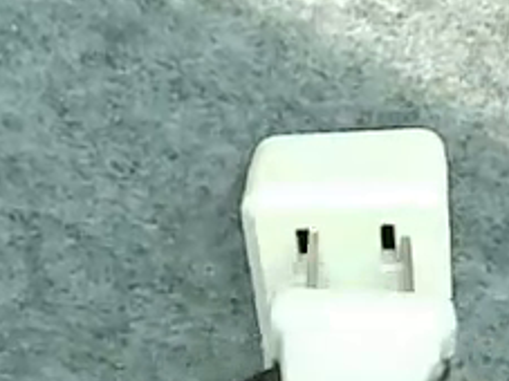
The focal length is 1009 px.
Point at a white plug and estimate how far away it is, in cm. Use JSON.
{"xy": [361, 364], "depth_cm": 13.0}
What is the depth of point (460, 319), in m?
0.171
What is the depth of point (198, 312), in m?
0.174
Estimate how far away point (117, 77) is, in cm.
15.5
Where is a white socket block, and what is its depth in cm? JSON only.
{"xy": [343, 184], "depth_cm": 13.6}
